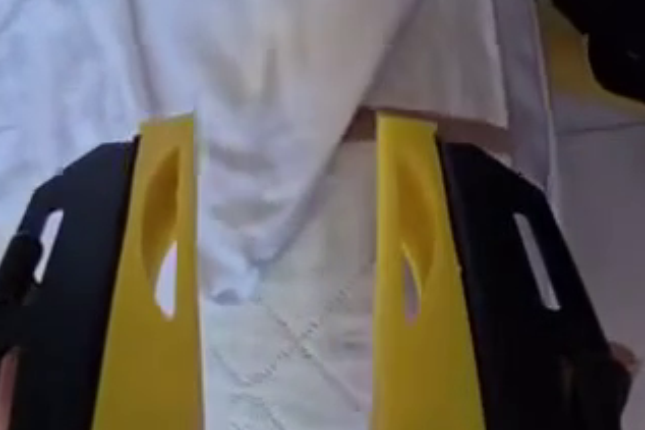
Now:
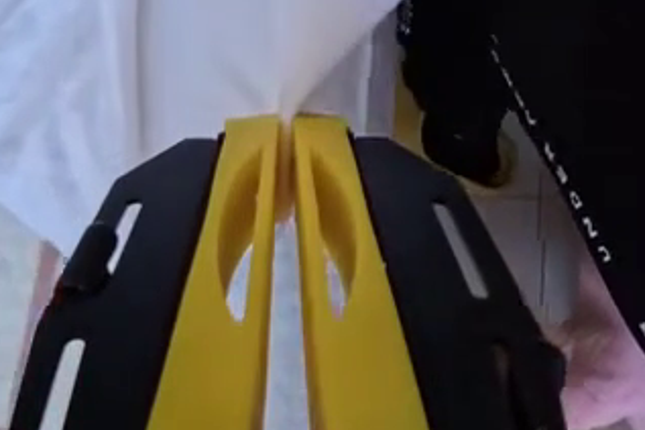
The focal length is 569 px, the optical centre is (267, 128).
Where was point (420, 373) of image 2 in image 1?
on the gripper
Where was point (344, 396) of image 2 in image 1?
moved
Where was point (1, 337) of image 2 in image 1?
out of view
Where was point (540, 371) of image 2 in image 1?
on the gripper
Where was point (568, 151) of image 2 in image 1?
out of view
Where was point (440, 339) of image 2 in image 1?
on the gripper
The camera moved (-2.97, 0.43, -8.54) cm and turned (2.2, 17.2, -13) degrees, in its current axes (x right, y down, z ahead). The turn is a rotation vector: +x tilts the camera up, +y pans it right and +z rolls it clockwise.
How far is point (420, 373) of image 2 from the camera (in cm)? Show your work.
In image 1: it moves with the camera, so can't triangulate
Depth by eye ≈ 7.0 cm
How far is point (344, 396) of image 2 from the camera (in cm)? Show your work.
In image 1: it moved, so can't triangulate
Depth by eye ≈ 6.8 cm
